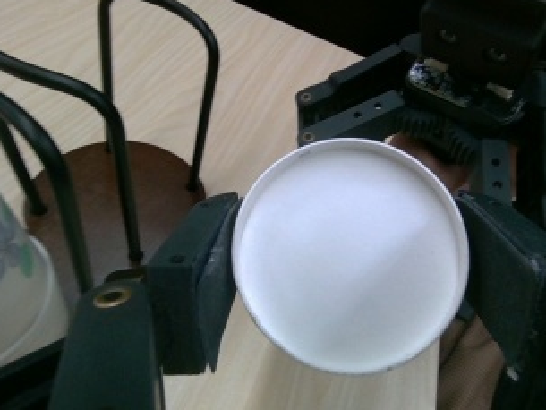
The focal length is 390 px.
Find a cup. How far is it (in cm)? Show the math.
Position in the image: (349, 247)
Edges: (266, 171), (433, 338)
Size in pixels = sqrt((433 - 266)^2 + (338 - 171)^2) = 236 px
True size ≈ 5.0 cm
Depth = focal length * true size / size in pixels = 390 * 5.0 / 236 = 8.3 cm
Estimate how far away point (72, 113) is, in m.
0.300
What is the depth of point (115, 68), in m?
0.350
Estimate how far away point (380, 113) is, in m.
0.163
